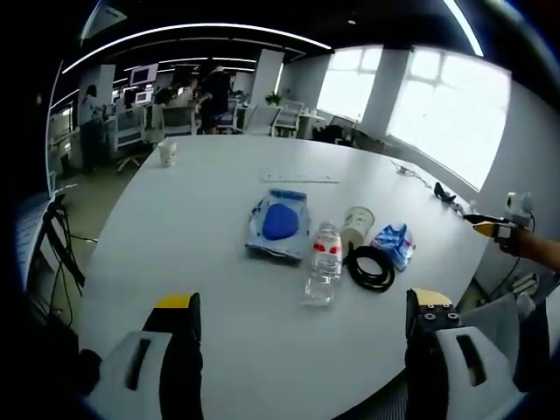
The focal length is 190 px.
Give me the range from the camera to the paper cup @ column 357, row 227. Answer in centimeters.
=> Approx. 36.7cm.
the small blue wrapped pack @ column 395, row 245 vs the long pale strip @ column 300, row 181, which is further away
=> The long pale strip.
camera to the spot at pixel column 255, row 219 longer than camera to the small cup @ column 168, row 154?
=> No.
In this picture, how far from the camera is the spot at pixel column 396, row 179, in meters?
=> Approx. 0.943m.
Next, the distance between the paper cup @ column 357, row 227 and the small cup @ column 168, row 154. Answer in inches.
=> Approx. 24.3in.
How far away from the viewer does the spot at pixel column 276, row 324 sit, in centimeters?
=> Approx. 22.5cm.
